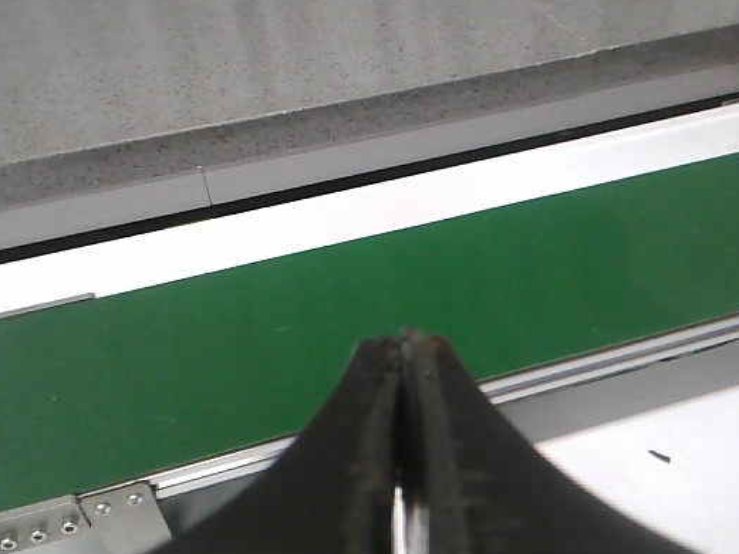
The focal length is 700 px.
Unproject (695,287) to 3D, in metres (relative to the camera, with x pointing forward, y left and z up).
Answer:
(0.429, -0.202, -0.007)

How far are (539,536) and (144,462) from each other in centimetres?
34.4

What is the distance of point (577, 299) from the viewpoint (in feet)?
1.415

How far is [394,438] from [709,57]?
719 millimetres

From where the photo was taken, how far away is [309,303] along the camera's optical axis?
453 millimetres

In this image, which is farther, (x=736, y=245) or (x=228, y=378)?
(x=736, y=245)

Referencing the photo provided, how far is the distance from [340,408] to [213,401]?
12.66 inches

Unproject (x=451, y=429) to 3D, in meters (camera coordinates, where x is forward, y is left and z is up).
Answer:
(0.086, -0.010, -0.018)

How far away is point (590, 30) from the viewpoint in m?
0.677

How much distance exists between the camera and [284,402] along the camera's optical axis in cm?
39.5

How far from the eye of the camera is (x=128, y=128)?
0.594 meters

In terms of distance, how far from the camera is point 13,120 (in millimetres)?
621

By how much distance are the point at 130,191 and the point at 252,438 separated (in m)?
0.321

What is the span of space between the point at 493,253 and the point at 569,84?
0.887 ft

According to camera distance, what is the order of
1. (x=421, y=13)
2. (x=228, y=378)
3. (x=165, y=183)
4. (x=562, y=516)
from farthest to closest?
(x=421, y=13)
(x=165, y=183)
(x=228, y=378)
(x=562, y=516)

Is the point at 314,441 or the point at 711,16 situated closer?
the point at 314,441

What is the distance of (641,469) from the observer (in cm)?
42.0

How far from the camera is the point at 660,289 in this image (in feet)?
1.412

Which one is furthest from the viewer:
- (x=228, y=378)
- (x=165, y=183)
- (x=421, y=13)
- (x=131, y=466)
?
(x=421, y=13)

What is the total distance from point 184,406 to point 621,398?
0.900ft

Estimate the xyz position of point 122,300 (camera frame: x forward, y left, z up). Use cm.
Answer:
(47.1, 16.2, -1.5)

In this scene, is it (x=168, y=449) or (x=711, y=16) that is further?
(x=711, y=16)

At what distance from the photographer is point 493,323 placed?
1.389 ft
